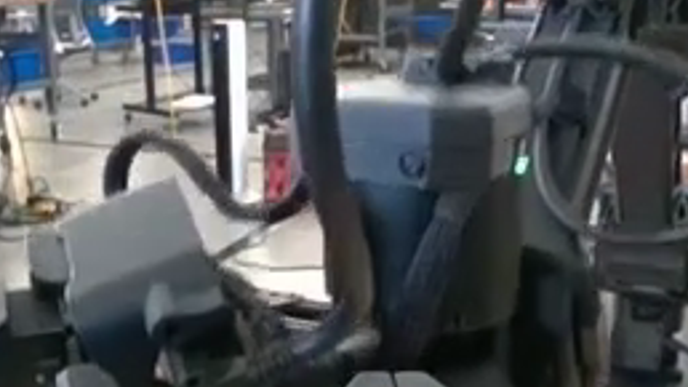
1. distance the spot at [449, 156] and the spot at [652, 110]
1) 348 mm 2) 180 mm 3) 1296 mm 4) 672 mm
1
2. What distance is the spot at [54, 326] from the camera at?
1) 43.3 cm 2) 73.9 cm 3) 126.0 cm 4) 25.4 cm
4
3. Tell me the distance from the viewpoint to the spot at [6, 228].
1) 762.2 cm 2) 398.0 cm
2
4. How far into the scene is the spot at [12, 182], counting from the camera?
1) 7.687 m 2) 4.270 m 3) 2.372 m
2
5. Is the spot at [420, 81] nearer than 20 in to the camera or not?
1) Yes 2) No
1
